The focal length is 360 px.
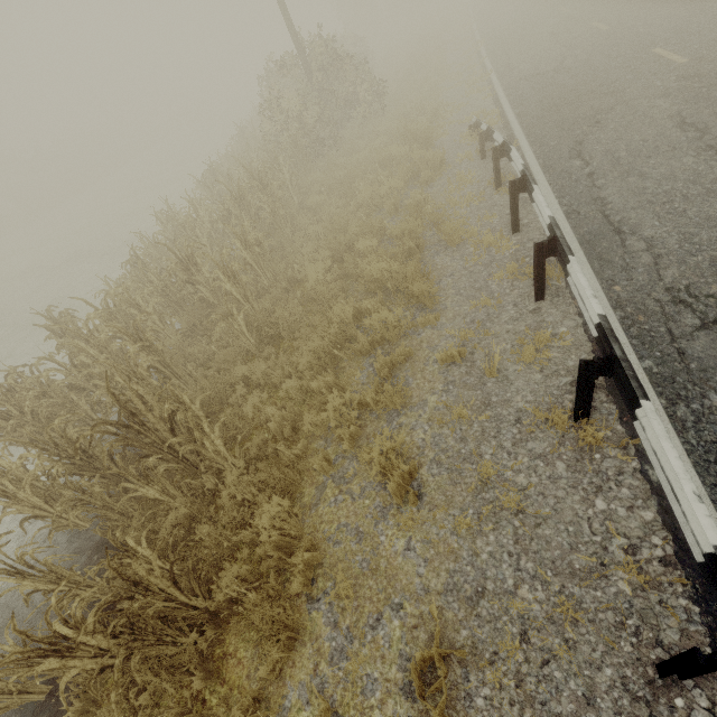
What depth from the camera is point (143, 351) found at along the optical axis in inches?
238

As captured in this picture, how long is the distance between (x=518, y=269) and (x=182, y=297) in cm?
698

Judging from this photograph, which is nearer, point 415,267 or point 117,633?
point 117,633

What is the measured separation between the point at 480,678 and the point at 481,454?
1.89 metres

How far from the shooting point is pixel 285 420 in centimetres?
533

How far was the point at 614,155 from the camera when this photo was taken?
6.71 meters

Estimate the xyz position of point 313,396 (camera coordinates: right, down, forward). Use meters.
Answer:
(-0.72, 0.60, 5.72)

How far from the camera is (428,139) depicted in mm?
10711

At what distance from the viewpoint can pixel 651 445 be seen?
2.64m

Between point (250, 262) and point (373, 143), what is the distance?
7.40m

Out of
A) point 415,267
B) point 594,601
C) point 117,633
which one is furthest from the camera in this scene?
point 415,267

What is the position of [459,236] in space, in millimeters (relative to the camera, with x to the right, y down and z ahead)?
(1949, -2336, 6891)

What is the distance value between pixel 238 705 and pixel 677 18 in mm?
18075

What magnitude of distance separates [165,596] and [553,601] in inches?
137

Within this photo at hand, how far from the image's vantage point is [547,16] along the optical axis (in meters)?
16.8

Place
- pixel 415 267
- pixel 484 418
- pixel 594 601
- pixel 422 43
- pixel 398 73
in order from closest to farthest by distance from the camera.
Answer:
pixel 594 601 → pixel 484 418 → pixel 415 267 → pixel 398 73 → pixel 422 43

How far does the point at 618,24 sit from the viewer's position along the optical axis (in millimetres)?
12031

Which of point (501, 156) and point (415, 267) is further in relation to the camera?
point (501, 156)

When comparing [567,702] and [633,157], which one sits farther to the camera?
[633,157]

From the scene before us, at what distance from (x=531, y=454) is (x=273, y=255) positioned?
809cm

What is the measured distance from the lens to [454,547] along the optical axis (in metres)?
3.43

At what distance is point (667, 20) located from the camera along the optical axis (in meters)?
10.6

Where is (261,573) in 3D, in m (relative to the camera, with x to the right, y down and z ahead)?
(-1.11, 2.45, 4.10)
